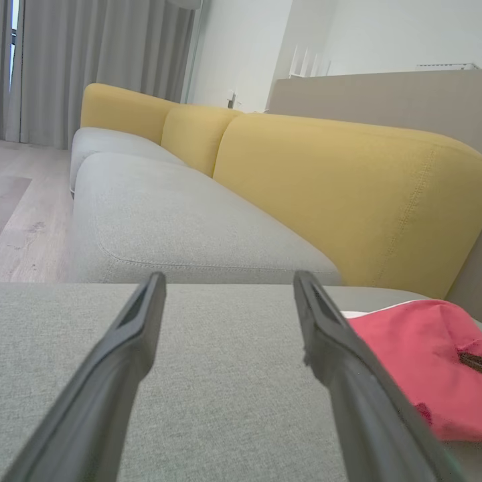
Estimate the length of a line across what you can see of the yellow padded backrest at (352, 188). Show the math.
Real span: about 40.7 cm
Edges: (340, 272), (362, 124)
Apparent span = sqrt((362 - 340)^2 + (272 - 124)^2) = 150 px
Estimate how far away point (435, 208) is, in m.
0.703
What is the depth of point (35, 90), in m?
2.856
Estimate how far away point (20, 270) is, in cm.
102.3
